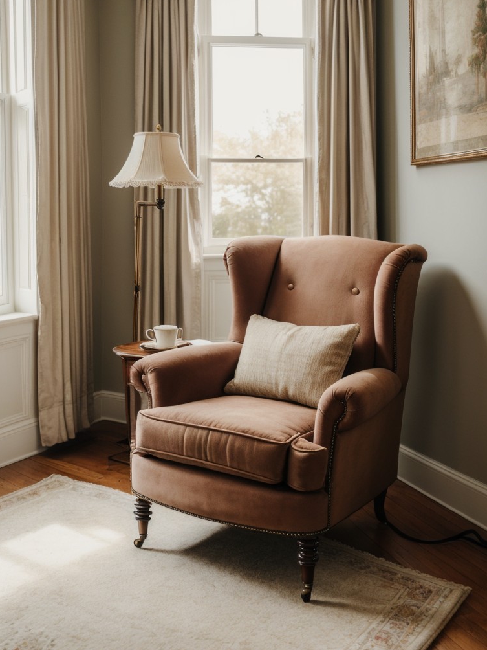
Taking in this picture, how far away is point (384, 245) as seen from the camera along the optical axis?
2.59 m

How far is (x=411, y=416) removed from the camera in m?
3.00

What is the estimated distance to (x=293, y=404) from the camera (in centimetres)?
238

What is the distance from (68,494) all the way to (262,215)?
173 cm

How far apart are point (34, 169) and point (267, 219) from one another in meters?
1.21

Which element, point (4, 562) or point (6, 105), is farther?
point (6, 105)

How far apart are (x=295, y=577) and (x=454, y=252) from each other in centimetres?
141

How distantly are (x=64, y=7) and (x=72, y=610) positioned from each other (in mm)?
2753

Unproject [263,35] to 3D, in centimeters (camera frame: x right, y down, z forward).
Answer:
(10, -151, 349)

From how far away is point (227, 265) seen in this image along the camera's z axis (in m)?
2.84

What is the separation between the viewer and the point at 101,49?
3.64m

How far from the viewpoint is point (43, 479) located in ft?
9.79

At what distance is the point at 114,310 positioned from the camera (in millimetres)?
3787

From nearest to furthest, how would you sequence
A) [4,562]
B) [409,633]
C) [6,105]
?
[409,633] → [4,562] → [6,105]

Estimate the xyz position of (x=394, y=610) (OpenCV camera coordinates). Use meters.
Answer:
(0.44, 0.84, 1.96)

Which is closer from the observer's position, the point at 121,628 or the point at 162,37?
the point at 121,628

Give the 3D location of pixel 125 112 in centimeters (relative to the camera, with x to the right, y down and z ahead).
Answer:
(-64, -115, 363)

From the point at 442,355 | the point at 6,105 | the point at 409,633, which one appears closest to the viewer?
the point at 409,633

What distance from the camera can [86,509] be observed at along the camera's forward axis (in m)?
2.66

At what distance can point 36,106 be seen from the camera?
3.14m

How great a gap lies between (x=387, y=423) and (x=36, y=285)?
184 centimetres

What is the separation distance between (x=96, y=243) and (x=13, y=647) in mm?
2388

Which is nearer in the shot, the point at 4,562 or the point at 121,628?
the point at 121,628
